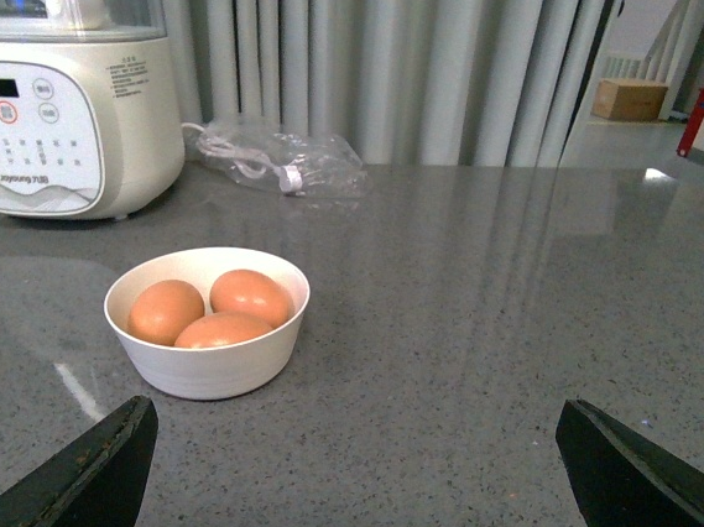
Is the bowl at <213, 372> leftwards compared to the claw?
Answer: Yes.
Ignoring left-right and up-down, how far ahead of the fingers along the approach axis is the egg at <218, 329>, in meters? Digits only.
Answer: 0.143
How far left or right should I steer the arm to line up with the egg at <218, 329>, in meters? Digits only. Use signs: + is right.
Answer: -0.056
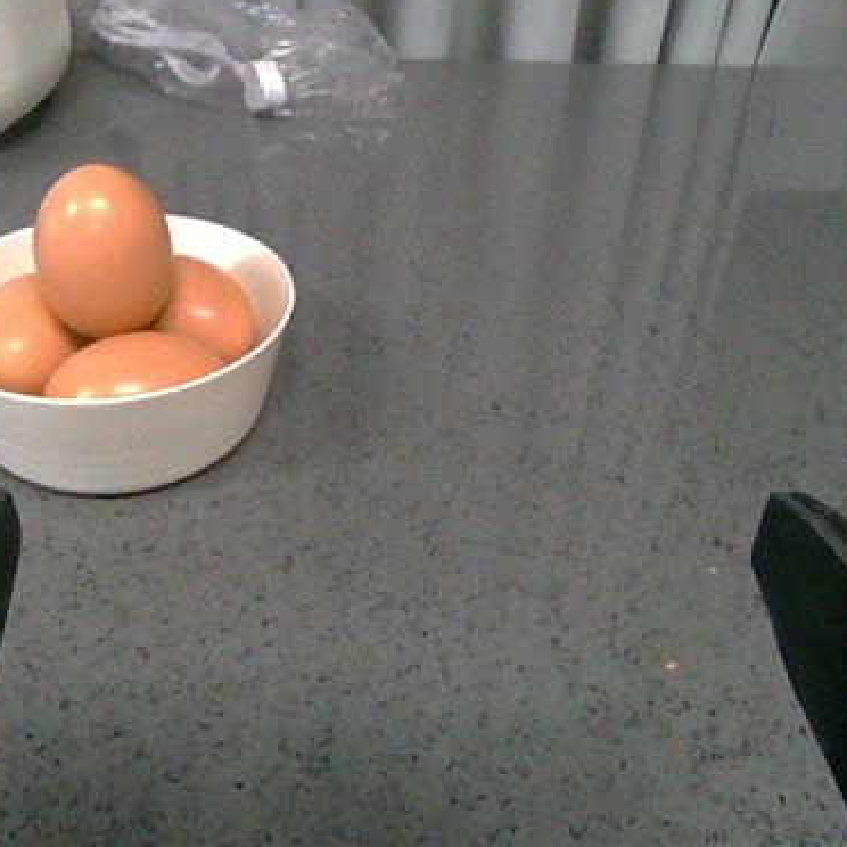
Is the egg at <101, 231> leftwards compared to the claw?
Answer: Yes.
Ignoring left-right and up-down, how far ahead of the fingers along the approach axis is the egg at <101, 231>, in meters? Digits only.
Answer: 0.167
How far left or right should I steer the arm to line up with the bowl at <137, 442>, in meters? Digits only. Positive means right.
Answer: -0.054
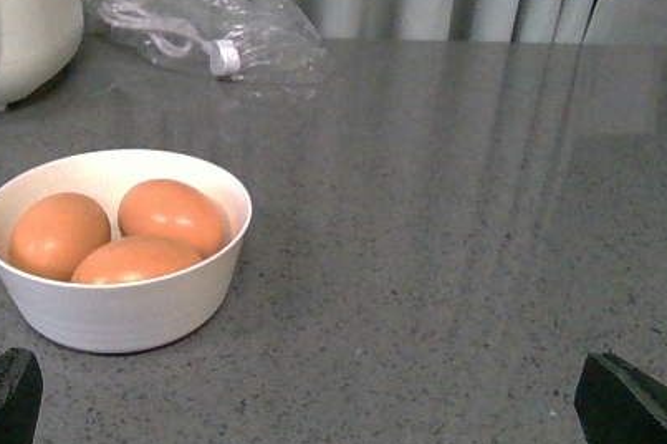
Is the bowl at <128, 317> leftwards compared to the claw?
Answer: Yes.
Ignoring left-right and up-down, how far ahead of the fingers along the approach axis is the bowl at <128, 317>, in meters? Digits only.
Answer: 0.127
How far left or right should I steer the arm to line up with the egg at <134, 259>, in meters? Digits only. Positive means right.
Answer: -0.052
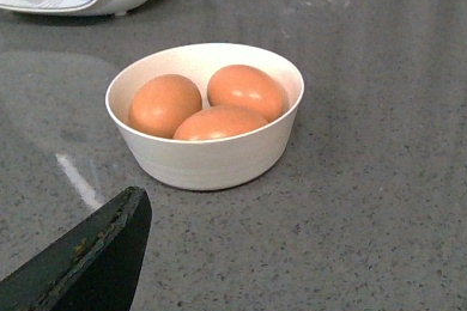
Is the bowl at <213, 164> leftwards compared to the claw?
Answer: Yes.
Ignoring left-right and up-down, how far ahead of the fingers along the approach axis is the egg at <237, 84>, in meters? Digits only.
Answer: 0.193
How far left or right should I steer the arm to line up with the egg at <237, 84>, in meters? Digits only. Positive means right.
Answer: -0.047
